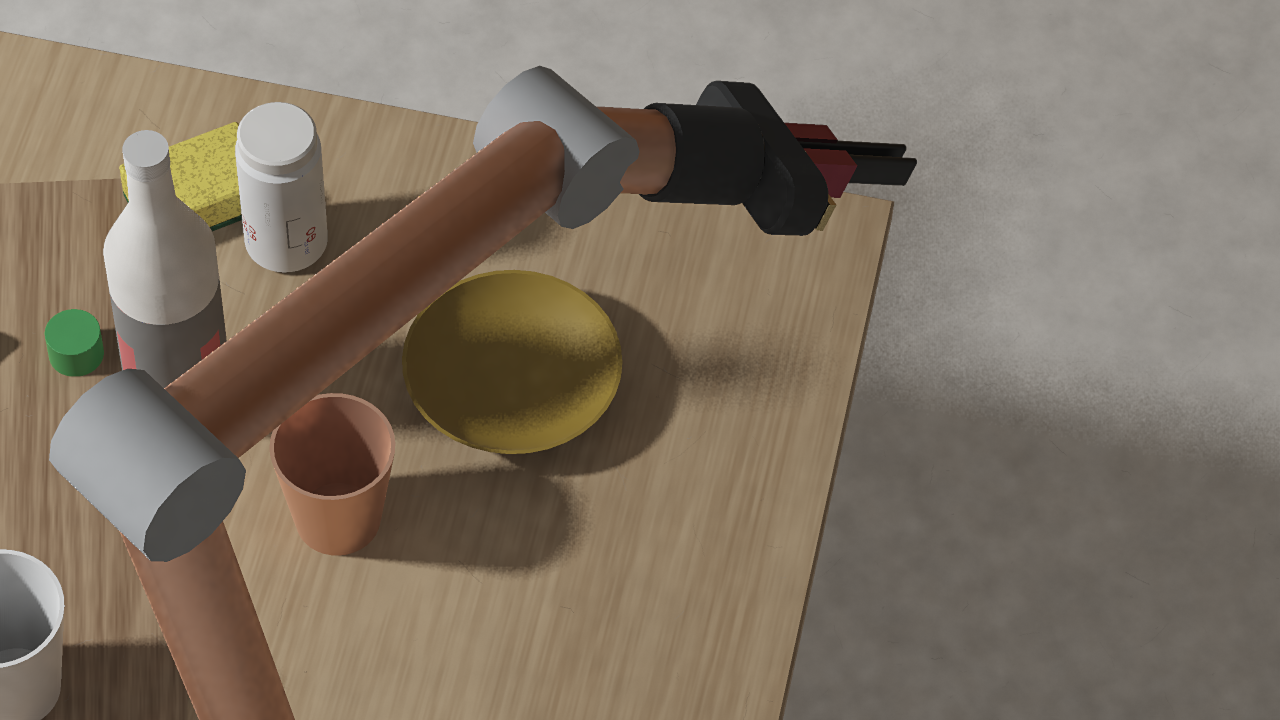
Say the depth of the cup located at (334,470).
2.61 m
Camera distance of the jar located at (281,187)?
2.62 m
Where along the depth axis is the bowl located at (512,362), counting from the camera?
2.68 m
Which is farther from the spot the photo was taken from, the spot at (1019,327) or the bottle located at (161,270)?
the spot at (1019,327)
Distance, the bowl located at (512,362) to the jar located at (281,187)?
0.21 m
Given the spot at (305,227) and the spot at (170,560), return the one closer to the camera.
the spot at (170,560)
The cup located at (334,470) from the bottle located at (161,270), distance?
0.22 m
Distance of the spot at (123,635) from the lens?
2.55 m
